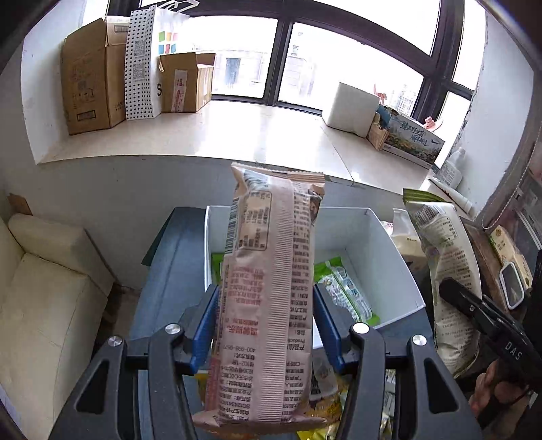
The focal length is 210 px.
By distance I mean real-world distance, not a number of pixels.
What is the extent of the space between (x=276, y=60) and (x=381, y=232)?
74.8 cm

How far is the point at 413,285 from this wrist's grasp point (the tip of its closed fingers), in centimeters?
25.1

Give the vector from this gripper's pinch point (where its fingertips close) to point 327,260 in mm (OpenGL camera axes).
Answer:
(117, -15, -259)

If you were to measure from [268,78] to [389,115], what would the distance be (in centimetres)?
48.3

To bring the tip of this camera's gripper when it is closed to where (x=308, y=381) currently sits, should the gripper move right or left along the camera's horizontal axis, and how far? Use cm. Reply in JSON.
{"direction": "right", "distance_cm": 1.9}

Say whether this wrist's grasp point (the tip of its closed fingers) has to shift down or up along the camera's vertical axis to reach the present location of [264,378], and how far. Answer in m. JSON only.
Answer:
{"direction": "down", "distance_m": 0.026}

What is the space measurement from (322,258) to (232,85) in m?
0.782

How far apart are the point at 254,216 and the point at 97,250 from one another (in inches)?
31.15

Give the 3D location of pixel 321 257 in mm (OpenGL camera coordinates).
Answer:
(108, -46, -403)

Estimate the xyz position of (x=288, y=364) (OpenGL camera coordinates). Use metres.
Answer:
(0.009, -0.057, -0.078)

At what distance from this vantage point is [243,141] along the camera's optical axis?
0.433 meters

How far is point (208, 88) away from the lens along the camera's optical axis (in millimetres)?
618

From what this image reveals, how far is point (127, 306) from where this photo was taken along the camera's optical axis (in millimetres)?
767

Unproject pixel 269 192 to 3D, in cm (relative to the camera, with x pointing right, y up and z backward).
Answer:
(0.1, 2.3, -11.4)

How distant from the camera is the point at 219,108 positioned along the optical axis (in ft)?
2.015

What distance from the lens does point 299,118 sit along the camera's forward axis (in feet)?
2.130

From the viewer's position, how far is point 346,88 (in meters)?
0.531

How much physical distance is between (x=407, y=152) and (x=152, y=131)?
0.843 meters

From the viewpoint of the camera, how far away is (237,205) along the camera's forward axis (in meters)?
0.120

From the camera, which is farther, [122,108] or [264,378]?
[122,108]

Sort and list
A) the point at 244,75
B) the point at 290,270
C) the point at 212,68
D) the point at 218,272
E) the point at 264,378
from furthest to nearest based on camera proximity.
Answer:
1. the point at 244,75
2. the point at 212,68
3. the point at 218,272
4. the point at 290,270
5. the point at 264,378

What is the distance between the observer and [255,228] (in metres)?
0.104

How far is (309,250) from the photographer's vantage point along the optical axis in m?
0.104

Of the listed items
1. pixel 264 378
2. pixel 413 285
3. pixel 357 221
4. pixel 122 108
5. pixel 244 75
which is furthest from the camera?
pixel 244 75

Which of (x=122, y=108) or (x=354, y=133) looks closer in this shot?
(x=122, y=108)

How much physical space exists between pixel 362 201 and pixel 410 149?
44.4 centimetres

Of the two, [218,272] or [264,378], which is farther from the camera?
[218,272]
